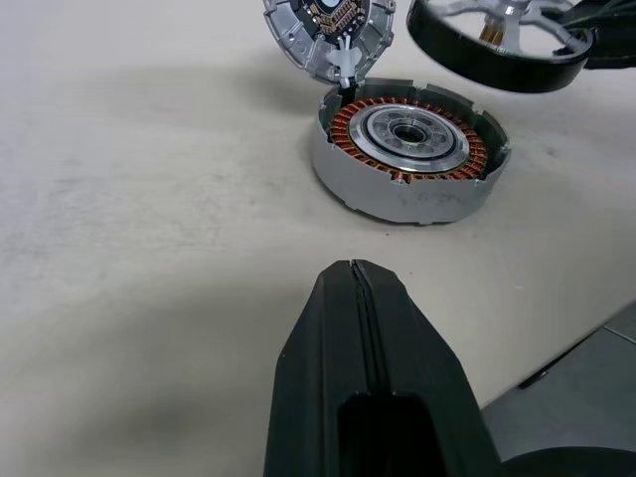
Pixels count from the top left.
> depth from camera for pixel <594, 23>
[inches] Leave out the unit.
6.5
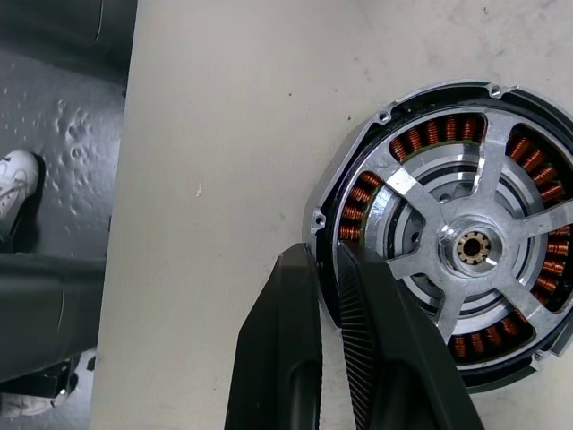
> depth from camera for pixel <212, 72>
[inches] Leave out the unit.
4.7
